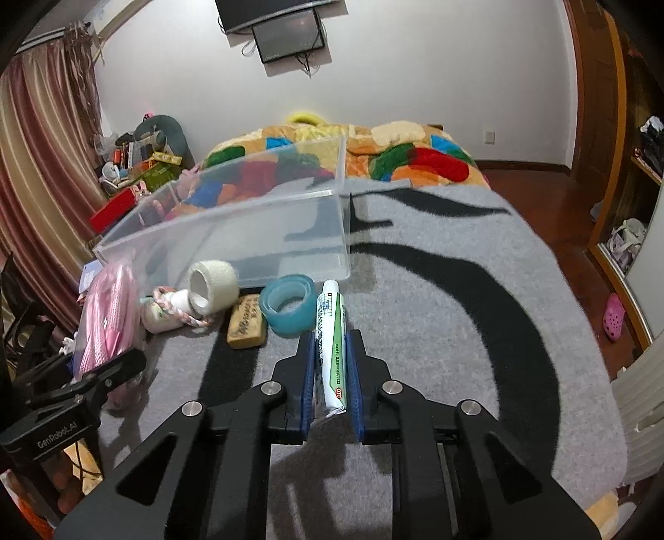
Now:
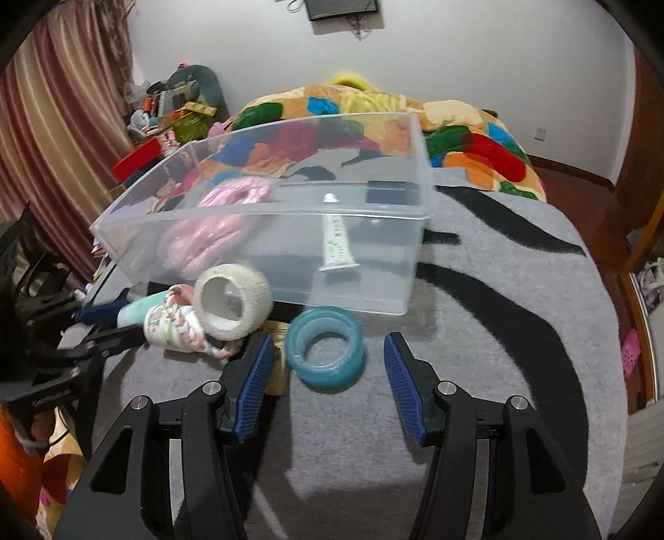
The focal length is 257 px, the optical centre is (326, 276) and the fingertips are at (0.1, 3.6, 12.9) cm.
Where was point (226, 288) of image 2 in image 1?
[204, 279]
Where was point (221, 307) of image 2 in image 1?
[202, 292]
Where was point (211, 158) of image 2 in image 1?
[184, 203]
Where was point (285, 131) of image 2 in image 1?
[248, 170]
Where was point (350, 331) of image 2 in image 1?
[305, 287]
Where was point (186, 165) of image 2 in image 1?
[159, 214]
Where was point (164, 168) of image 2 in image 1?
[139, 216]
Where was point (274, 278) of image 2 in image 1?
[240, 268]
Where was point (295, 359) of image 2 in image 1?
[267, 311]
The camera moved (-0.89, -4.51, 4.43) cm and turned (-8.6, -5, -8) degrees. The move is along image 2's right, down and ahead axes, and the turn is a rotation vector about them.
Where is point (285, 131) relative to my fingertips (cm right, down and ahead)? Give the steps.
Match in image 1: (248, 170)
Lens distortion: too large to triangulate
Depth by eye ≈ 21.6 cm
Right of the camera ≈ -3.9 cm
Down from the camera ≈ -13.9 cm
Offset = (right, down, depth) - fingertips = (-3.9, -13.9, 21.6) - (0.1, 3.6, 12.9) = (-4.0, -17.5, 8.7) cm
Would closing now pinch that exact spot? no
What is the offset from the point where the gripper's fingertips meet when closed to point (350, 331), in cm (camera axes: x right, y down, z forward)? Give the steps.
Match in image 1: (305, 287)
Lens distortion: small
With the camera's turn undone = (305, 287) rotated by (8.6, 5, 8) degrees = (329, 247)
Disparity in y = 247 - 331 = -84 px
Pixels from centre = 247 - 276 = -29 px
Depth = (focal length · move down - pixels from centre · move ahead) / disparity = (257 · (-4.51) - (-29) · 4.43) / (-84) = (-1159.07 - (-128.47)) / (-84) = -1030.6 / (-84) = 12.3 cm
Right of the camera = (x - centre x) · depth / focal length = (350 - 326) · 12.3 / 257 = 1.1 cm
Down from the camera = (y - centre y) · depth / focal length = (331 - 276) · 12.3 / 257 = 2.6 cm
Offset = (right, down, depth) - fingertips = (1.1, 2.6, 12.3) - (0.1, 3.6, 12.9) = (1.0, -1.0, -0.6) cm
Would closing now pinch that exact spot? maybe
